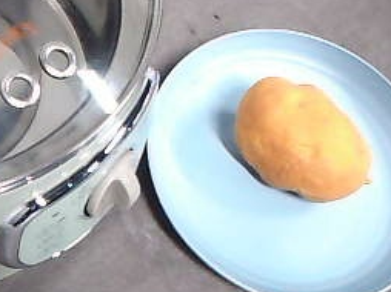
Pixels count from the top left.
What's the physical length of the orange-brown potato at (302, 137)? 9.2 cm
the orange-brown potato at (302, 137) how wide 6.5 cm
